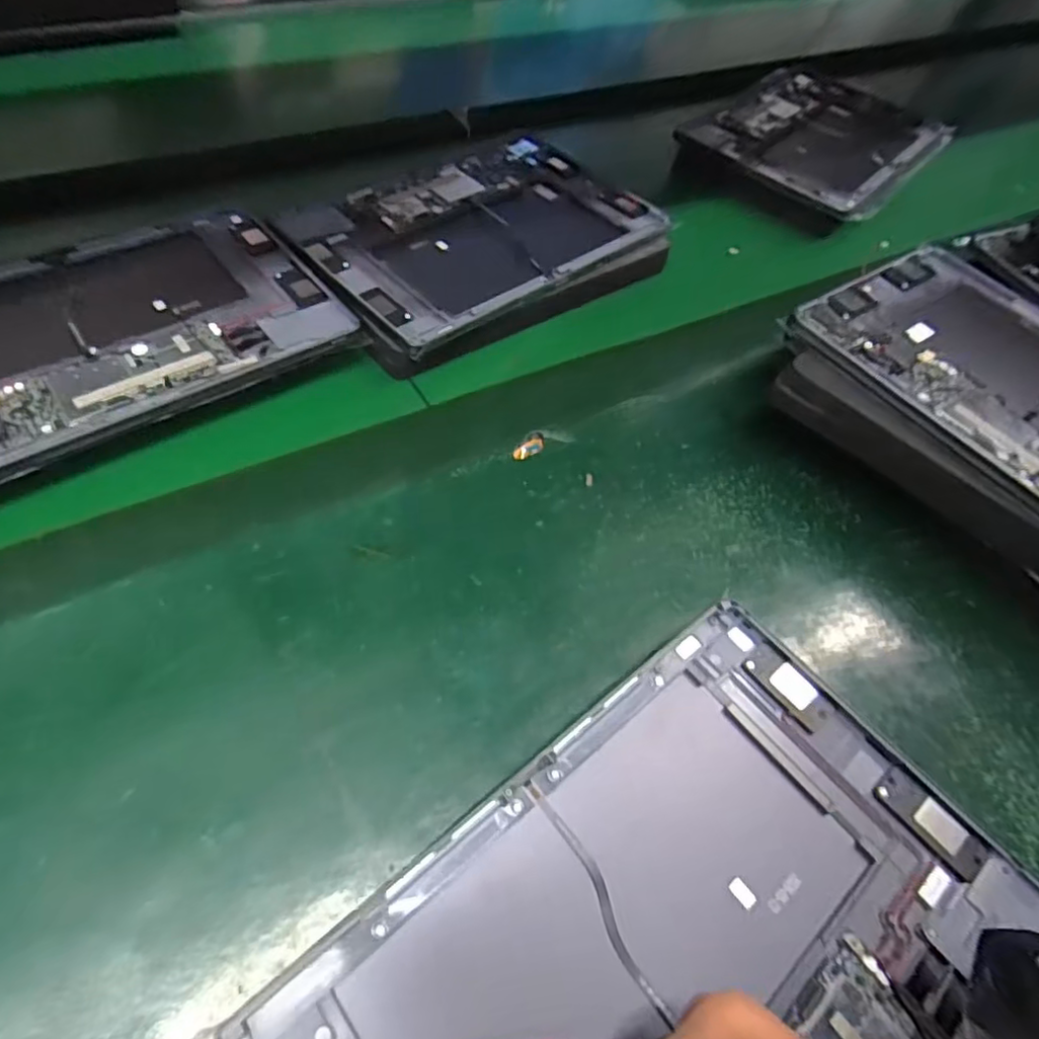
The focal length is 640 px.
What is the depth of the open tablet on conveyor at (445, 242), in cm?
46.3
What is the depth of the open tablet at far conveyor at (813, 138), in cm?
60.3
